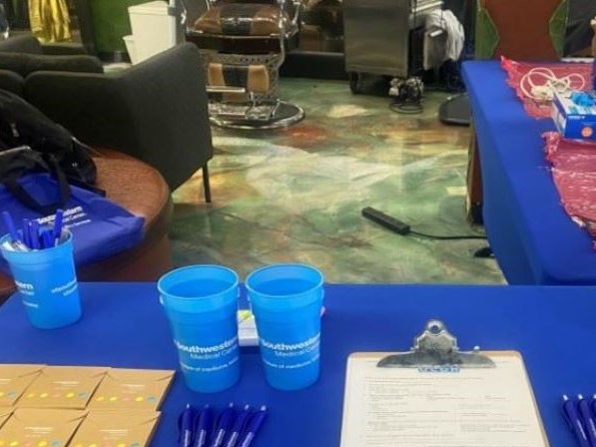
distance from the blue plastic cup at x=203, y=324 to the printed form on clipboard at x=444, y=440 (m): 0.283
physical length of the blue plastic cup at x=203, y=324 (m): 0.138
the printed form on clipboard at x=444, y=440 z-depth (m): 1.155
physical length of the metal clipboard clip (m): 0.132
